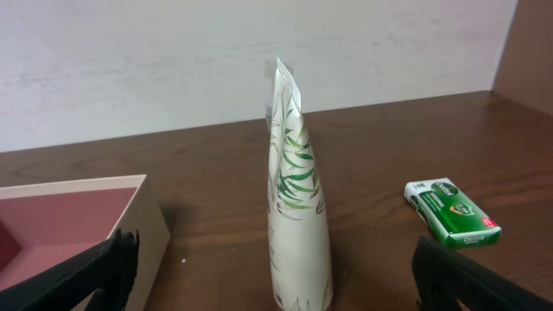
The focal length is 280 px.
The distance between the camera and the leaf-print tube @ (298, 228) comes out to 17.6 cm.
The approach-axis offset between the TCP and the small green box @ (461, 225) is 15.0 cm.
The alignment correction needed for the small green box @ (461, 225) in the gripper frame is 18.4 cm to the right and 10.7 cm down.
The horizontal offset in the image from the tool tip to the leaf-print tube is 1.5 cm to the right.
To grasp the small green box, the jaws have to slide right.
